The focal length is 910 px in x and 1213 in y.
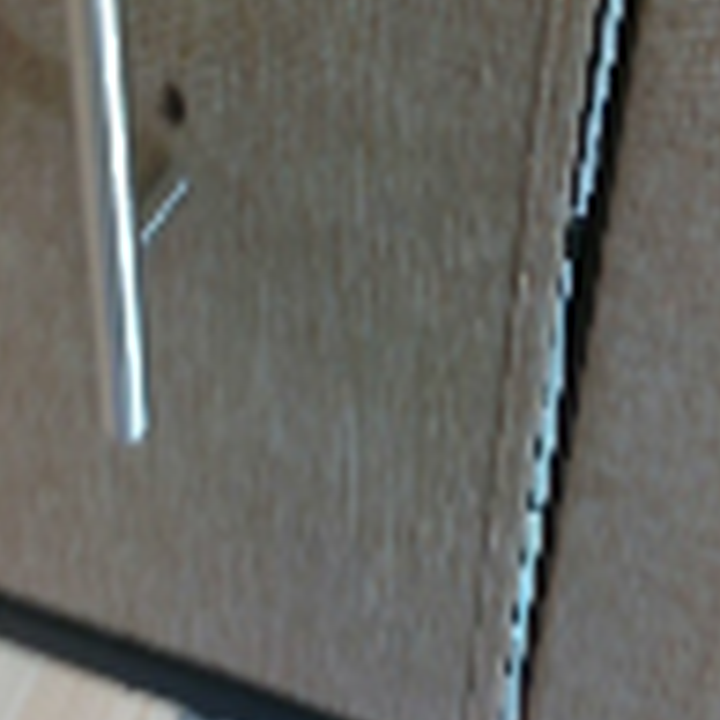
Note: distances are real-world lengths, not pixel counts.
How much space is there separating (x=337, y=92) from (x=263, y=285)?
43mm

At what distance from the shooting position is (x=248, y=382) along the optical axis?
0.24 metres

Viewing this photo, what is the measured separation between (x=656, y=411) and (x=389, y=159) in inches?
3.01

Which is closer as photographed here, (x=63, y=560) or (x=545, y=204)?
(x=545, y=204)

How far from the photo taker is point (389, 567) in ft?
0.83

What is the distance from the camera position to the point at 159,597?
0.28 meters

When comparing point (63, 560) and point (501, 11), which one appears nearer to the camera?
point (501, 11)

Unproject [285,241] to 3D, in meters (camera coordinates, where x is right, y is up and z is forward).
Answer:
(-0.018, 0.022, 0.224)

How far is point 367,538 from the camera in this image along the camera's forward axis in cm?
25.0

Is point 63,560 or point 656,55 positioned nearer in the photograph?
point 656,55

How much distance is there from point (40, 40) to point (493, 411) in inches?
5.00

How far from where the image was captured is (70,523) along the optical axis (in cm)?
27.9

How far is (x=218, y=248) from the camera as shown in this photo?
9.07 inches

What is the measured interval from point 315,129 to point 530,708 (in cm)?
13.5

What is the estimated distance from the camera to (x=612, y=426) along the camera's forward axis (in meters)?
0.22

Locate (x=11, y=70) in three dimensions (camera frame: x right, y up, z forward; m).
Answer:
(-0.084, 0.052, 0.229)

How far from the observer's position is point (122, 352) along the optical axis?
0.683 ft

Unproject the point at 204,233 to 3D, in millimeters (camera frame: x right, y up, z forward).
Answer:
(-39, 23, 230)

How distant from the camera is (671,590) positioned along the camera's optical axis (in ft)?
0.75

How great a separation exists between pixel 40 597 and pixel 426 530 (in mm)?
131
